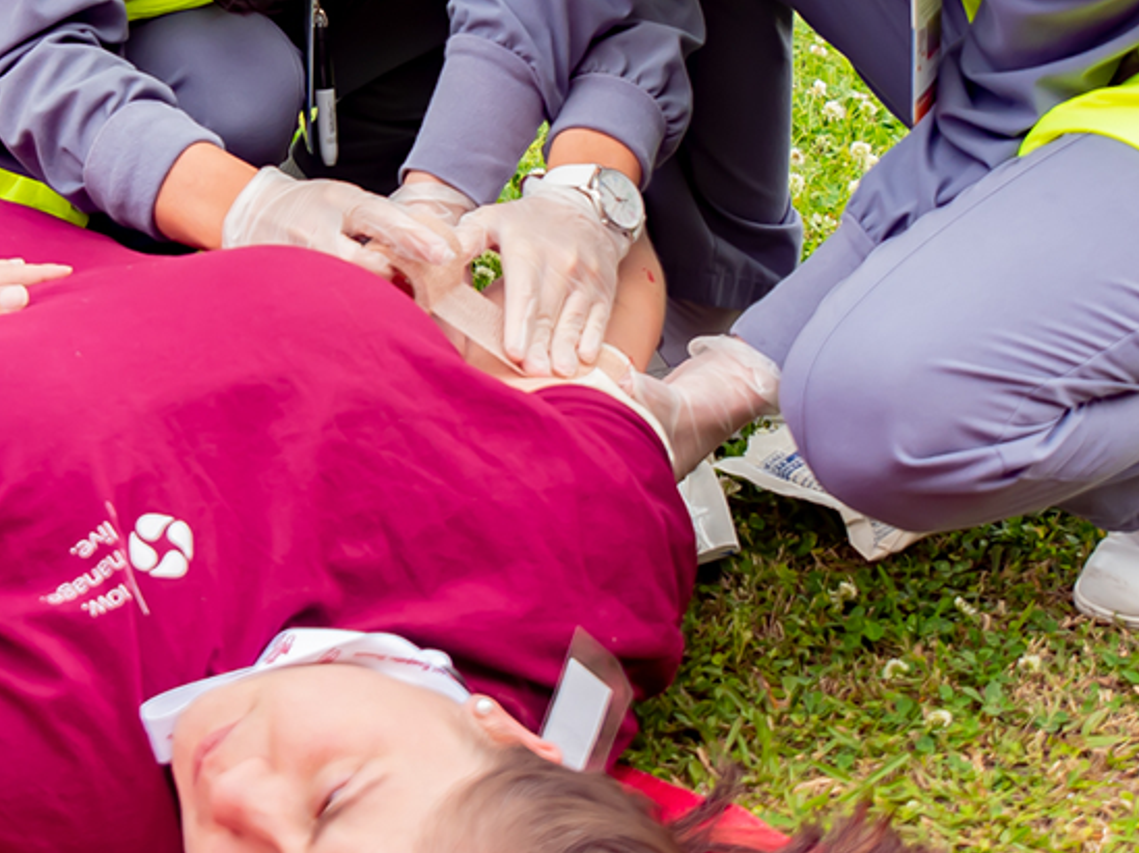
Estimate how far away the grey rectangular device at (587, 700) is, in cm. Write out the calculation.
Edges: (609, 650), (569, 767)
Physical size ~ 11.4 cm
Size in pixels = sqrt((609 - 569)**2 + (767 - 650)**2) = 124 px
Focal length ~ 2200 px
Distance = focal length * physical size / size in pixels = 2200 * 11.4 / 124 = 202.3 cm
